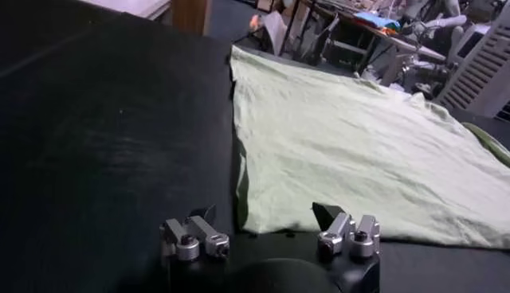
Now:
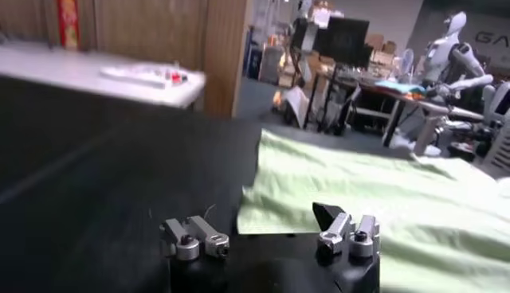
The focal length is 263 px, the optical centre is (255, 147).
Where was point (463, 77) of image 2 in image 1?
[440, 16]
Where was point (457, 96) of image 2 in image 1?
[431, 36]
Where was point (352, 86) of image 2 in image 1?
[331, 15]
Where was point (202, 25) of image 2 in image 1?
out of view
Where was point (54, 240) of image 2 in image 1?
[36, 122]
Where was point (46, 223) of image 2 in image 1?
[25, 109]
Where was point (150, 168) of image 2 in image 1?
[118, 73]
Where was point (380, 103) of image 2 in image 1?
[358, 38]
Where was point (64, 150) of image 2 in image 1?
[26, 49]
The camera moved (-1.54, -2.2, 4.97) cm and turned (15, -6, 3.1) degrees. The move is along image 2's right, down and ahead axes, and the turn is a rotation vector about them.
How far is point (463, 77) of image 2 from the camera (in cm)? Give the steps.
In image 1: (440, 16)
Lens distortion: small
Without the rotation = (440, 16) rotated by (-15, 6, -3.1) degrees = (458, 77)
Disparity in x = 458 - 463 = -5 px, too small to triangulate
Depth by eye: about 245.8 cm
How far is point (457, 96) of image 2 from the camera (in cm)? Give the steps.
In image 1: (431, 36)
Lens distortion: small
Without the rotation = (431, 36) rotated by (-15, 6, -3.1) degrees = (453, 96)
Disparity in x = 453 - 457 = -4 px, too small to triangulate
Depth by eye: about 240.1 cm
